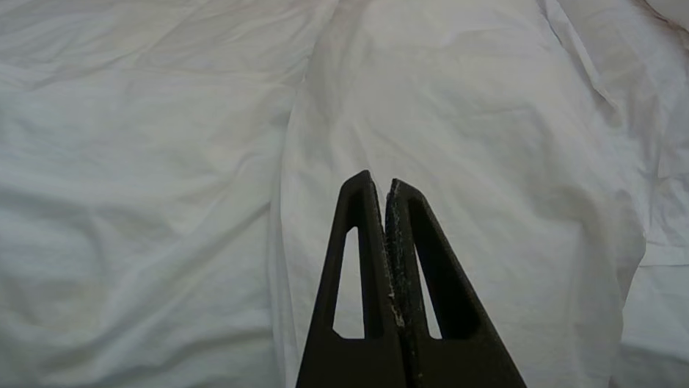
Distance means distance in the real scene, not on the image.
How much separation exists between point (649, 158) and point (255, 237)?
428 mm

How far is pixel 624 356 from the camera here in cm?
41.5

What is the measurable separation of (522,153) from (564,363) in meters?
0.173

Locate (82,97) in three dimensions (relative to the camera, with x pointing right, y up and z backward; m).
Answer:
(-0.252, 0.092, -0.461)

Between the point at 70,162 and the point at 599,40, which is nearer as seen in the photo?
the point at 70,162

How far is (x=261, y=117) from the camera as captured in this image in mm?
515

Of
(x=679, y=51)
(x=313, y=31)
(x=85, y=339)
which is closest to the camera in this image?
(x=85, y=339)

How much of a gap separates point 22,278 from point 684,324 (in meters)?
0.579

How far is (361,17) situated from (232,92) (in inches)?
7.33

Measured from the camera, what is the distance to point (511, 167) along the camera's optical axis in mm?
396

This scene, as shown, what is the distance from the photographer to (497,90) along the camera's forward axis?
42.8 centimetres

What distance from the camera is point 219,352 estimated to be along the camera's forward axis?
0.392 meters

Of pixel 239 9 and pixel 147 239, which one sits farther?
pixel 239 9

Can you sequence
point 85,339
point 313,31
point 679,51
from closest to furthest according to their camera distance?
point 85,339, point 679,51, point 313,31

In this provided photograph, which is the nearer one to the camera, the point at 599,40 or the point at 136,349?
the point at 136,349

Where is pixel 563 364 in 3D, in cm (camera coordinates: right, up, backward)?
(17.5, -13.7, -36.9)

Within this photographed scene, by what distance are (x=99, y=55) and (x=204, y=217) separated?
0.432 meters

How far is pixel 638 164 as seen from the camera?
51.9 cm

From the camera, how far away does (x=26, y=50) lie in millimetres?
712

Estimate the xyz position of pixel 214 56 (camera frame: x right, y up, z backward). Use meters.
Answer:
(-0.184, 0.192, -0.679)

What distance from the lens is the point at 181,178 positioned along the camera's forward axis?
45.0 cm

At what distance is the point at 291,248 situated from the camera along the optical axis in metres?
0.377

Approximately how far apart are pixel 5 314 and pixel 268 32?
1.665 feet
